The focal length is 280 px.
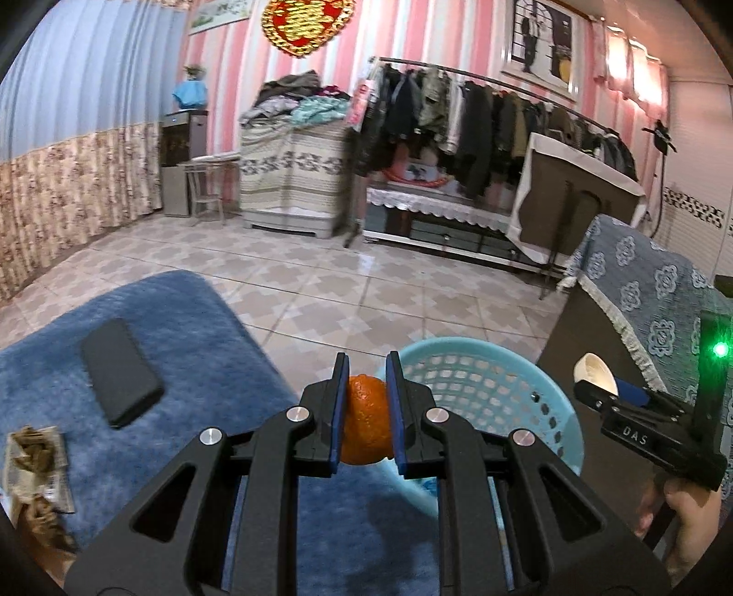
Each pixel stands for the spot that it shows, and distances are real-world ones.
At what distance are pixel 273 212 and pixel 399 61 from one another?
56.45 inches

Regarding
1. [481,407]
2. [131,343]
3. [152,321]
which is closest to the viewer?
[131,343]

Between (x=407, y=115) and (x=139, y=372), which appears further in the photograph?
(x=407, y=115)

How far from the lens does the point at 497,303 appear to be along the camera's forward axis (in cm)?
150.0

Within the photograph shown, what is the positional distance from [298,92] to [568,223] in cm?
203.3

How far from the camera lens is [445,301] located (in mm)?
1444

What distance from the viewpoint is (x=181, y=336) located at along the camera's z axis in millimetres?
280

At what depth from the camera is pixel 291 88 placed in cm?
154.9

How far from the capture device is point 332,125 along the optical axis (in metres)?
1.586

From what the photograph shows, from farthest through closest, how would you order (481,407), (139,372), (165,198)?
(165,198), (481,407), (139,372)

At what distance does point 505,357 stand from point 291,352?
806 mm

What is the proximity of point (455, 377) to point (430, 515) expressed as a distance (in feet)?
0.751

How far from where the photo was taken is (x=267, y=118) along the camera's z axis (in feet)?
5.181

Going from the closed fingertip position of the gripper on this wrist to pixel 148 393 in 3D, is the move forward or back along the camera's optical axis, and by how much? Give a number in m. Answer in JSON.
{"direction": "forward", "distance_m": 0.067}

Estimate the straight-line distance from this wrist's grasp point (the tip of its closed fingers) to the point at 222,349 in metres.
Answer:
0.224

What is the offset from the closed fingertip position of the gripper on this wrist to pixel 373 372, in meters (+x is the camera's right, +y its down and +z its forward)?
(0.024, 0.245, 0.828)

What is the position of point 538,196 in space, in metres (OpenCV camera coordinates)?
(1.036, -0.570, 1.412)

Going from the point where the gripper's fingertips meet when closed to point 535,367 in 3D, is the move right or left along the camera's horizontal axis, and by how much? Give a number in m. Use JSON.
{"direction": "right", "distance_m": 0.220}

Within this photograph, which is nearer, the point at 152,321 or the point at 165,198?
the point at 152,321

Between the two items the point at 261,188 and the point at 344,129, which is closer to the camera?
the point at 344,129

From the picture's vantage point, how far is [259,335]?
1.038 meters

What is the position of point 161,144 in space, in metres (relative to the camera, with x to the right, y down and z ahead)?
(-1.973, -1.419, 1.913)

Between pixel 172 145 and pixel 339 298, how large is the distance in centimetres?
226.9

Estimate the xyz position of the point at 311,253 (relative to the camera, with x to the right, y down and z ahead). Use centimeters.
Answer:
(-34.5, -23.7, 174.9)

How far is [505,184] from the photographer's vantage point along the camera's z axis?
1916 mm

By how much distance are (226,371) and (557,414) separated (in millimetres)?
383

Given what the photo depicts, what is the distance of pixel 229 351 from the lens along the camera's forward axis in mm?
283
